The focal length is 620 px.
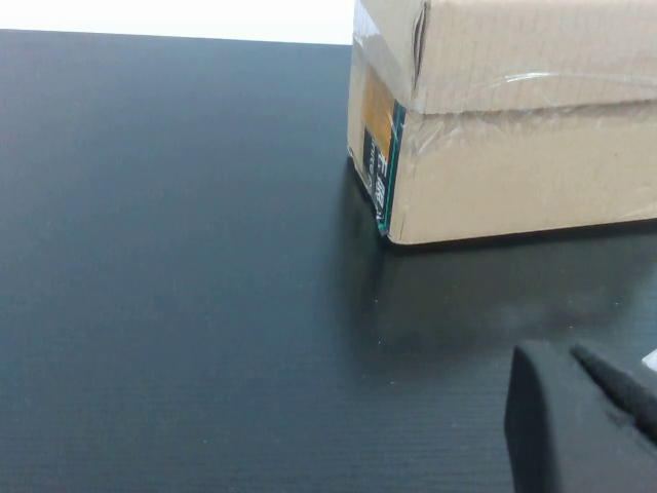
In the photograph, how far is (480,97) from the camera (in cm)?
28.9

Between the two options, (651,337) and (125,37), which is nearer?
(651,337)

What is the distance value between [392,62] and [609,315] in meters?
0.17

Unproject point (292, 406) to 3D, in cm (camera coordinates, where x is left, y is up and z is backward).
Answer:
(1.4, -6.5, -26.6)

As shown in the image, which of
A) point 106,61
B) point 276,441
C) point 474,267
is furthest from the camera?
point 106,61

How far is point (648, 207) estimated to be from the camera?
37.0 centimetres

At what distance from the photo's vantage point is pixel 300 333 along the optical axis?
0.977 feet

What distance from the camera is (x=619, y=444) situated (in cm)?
7.7

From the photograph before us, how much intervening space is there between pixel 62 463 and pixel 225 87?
1.093 ft

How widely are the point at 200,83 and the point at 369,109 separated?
7.90 inches

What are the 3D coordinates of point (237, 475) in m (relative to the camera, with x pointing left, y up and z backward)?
(0.034, -0.085, -0.241)

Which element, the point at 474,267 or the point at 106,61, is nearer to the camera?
the point at 474,267

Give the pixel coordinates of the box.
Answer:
(513,123)

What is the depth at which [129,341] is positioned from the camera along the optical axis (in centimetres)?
29.1

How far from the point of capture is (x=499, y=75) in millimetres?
283

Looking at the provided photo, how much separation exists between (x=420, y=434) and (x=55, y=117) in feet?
1.15

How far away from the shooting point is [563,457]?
0.07 metres

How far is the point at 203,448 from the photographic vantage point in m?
0.25
